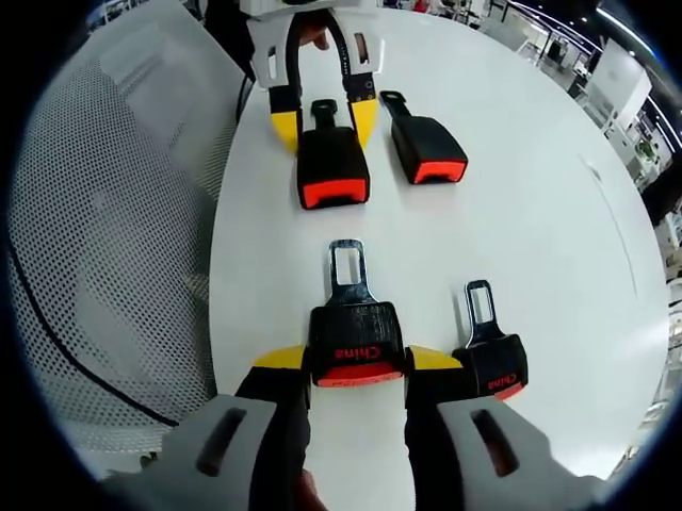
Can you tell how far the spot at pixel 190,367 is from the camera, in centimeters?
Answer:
11.5 centimeters.
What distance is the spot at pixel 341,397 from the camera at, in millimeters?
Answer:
123 millimeters.
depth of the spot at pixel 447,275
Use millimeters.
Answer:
157 millimeters.
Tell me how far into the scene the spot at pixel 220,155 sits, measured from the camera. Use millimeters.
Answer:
207 millimeters.
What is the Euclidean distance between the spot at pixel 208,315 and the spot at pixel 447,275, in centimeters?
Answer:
18.6 centimeters.
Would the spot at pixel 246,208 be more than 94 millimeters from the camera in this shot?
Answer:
Yes.
